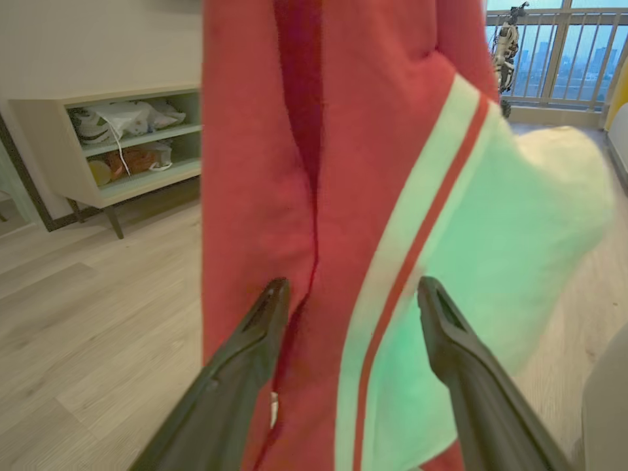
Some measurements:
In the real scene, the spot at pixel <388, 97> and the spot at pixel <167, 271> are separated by 1173 millimetres, point to point.
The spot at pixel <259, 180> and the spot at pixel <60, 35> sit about 1747 millimetres from each other.
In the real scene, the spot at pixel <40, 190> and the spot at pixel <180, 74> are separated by 850 millimetres, point to point.
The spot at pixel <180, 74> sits 1779 millimetres from the camera.
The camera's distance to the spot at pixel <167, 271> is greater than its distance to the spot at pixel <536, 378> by 511 millimetres.
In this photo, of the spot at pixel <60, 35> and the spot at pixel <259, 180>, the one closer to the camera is the spot at pixel <259, 180>.
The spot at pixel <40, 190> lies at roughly 1432 millimetres from the camera.
